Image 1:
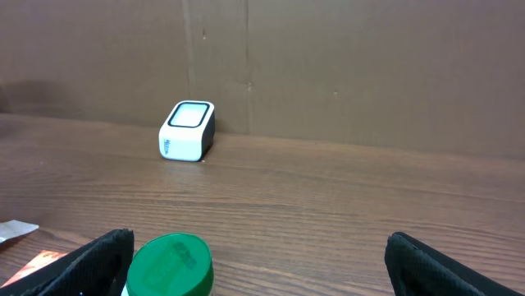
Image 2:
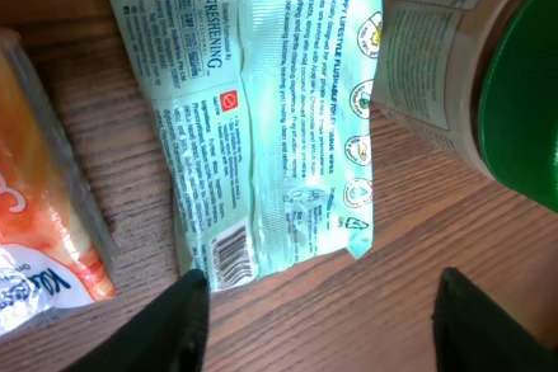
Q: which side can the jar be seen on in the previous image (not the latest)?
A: Left
